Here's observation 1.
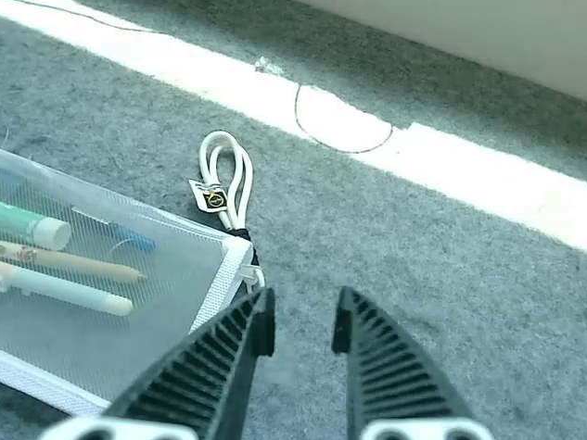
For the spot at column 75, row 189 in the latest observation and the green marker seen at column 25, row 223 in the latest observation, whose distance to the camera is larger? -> the spot at column 75, row 189 in the latest observation
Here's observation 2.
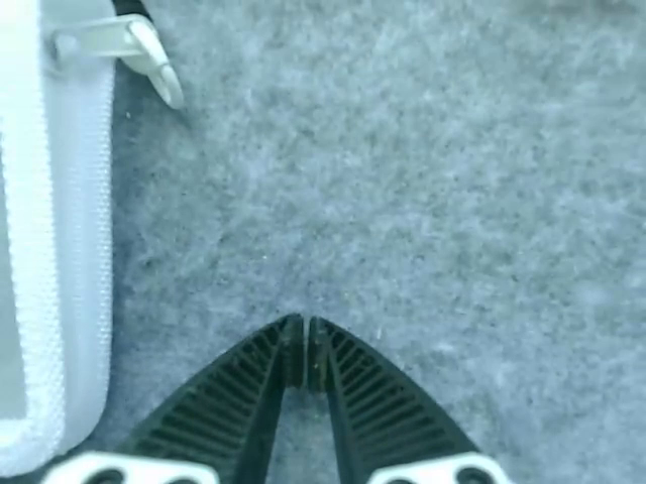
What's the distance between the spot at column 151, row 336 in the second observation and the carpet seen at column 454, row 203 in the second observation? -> about 92 millimetres
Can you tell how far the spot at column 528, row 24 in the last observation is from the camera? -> about 125 millimetres
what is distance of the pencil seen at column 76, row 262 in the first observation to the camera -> about 271 millimetres
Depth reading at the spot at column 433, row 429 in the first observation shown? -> about 71 millimetres
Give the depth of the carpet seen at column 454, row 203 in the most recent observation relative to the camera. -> about 124 millimetres
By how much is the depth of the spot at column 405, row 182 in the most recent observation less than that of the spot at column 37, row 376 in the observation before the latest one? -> 108 millimetres
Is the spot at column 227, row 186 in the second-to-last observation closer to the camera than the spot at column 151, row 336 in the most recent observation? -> no
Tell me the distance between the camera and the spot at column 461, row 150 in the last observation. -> about 125 millimetres
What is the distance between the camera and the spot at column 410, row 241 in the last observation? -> about 125 millimetres
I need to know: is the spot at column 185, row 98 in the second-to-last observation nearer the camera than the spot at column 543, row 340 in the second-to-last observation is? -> no
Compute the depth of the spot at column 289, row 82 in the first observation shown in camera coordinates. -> about 403 millimetres
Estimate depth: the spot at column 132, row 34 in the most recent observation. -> about 107 millimetres
